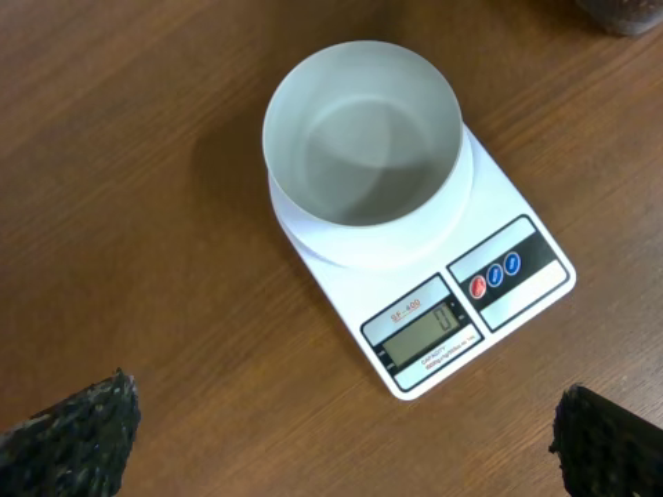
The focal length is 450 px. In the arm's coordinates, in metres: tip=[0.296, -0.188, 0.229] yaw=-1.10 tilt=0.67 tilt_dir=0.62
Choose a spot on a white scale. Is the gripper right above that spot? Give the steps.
White scale: at (428, 311)
Going straight down, the gripper lands at: (389, 363)
Error right in the picture ≈ 0.028 m
Error up in the picture ≈ 0.036 m
Picture right, in the arm's axes = (cos(yaw), sin(yaw)) = (cos(-1.10), sin(-1.10)) = (0.454, -0.891)
Picture up, in the arm's axes = (-sin(yaw), cos(yaw)) = (0.891, 0.454)
Move = error right × picture right + error up × picture up = 0.028 × (0.454, -0.891) + 0.036 × (0.891, 0.454) = (0.045, -0.009) m
Target = tip + move = (0.296, -0.188) + (0.045, -0.009) = (0.341, -0.197) m
Distance to move = √(0.045² + (-0.009)²) = 0.046 m
Lined up (within 0.02 m)? 0.046 ≥ 0.02, so no
